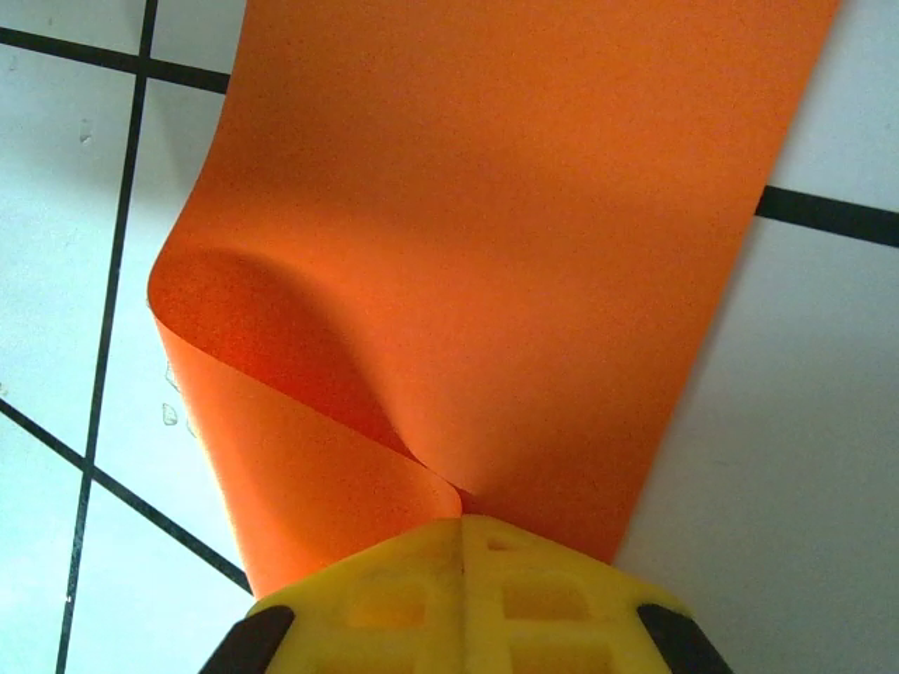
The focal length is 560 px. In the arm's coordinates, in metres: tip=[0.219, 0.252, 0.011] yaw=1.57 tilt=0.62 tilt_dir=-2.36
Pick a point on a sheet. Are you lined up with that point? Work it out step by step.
Sheet: at (490, 211)
Going straight down, the gripper lands at: (467, 542)
Gap right in the picture ≈ 0.006 m
Gap up in the picture ≈ 0.055 m
Picture right, in the arm's axes = (cos(yaw), sin(yaw)) = (cos(1.57), sin(1.57)) = (0.001, 1.000)
Picture up, in the arm's axes = (-sin(yaw), cos(yaw)) = (-1.000, 0.001)
Move = gap right · picture right + gap up · picture up = 0.006 · (0.001, 1.000) + 0.055 · (-1.000, 0.001) = (-0.055, 0.006) m
New position = tip + move = (0.219, 0.252) + (-0.055, 0.006) = (0.164, 0.258) m
Distance to move = √((-0.055)² + 0.006²) = 0.055 m
Lined up (within 0.02 m)? 0.055 ≥ 0.02, so no
